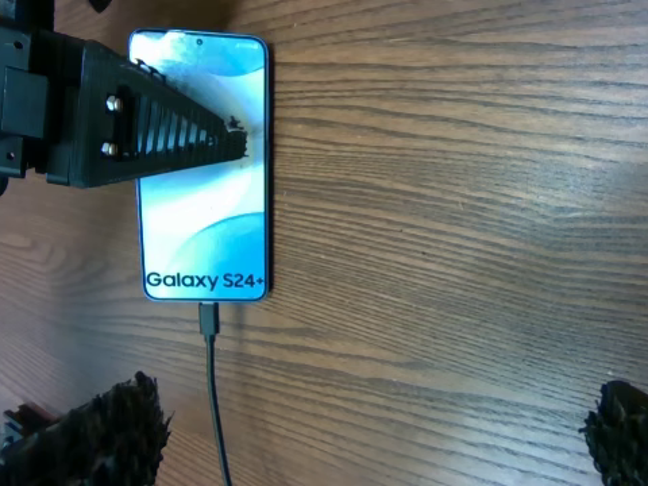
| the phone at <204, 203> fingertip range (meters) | 0.209 |
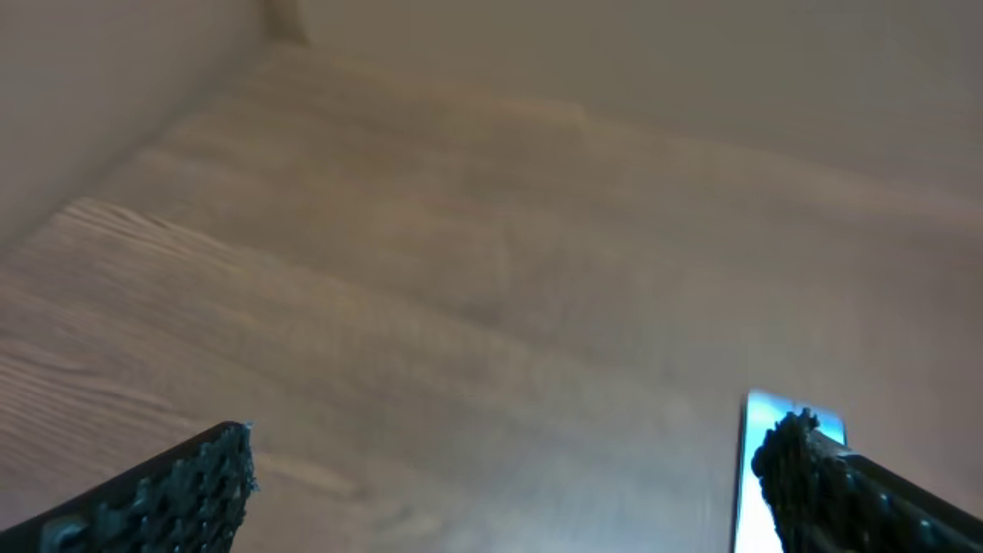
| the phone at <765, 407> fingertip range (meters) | 0.392 |
